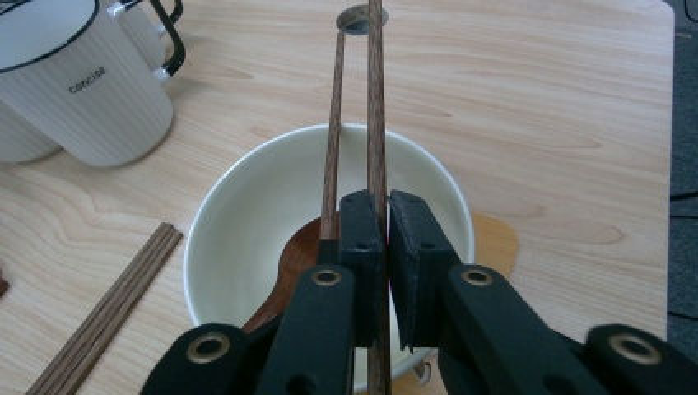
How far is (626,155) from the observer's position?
225mm

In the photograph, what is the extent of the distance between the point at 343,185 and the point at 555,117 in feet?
0.534

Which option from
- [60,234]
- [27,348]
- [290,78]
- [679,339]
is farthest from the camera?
[679,339]

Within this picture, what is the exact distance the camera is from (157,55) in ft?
1.079

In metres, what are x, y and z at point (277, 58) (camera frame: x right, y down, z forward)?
(-0.064, -0.127, 0.327)

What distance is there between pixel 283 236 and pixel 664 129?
25.3 centimetres

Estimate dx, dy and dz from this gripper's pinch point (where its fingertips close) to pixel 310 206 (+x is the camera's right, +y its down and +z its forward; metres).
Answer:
(-0.030, -0.001, 0.093)

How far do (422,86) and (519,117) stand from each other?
0.076m

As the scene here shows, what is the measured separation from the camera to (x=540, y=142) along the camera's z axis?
0.239 meters

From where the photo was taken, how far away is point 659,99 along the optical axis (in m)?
0.244

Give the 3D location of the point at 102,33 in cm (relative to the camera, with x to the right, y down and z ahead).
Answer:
(-15.4, -10.3, 22.2)

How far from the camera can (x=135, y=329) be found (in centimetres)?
20.9

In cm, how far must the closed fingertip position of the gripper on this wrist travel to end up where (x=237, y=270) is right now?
9.5

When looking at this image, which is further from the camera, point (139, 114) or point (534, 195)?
point (139, 114)

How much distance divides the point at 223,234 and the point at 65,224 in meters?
0.171

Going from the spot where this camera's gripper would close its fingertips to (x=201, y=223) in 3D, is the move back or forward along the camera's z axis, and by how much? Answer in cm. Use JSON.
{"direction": "forward", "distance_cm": 4.9}

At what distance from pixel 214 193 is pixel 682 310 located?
37.03 inches

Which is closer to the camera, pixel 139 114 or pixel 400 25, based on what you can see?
pixel 139 114

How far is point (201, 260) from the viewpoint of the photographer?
15.6 cm

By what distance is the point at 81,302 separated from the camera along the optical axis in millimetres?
224

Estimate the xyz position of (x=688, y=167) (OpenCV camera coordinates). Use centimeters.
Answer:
(83.3, -7.3, 86.7)

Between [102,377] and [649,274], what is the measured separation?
30.1 centimetres

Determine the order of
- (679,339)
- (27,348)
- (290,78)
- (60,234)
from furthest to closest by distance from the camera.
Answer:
1. (679,339)
2. (290,78)
3. (60,234)
4. (27,348)

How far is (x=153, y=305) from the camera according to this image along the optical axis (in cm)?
21.6

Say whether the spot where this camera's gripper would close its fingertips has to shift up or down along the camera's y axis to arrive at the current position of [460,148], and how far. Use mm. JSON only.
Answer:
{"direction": "up", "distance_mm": 40}

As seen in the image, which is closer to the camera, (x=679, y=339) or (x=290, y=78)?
(x=290, y=78)

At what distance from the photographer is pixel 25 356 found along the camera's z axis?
21.0 cm
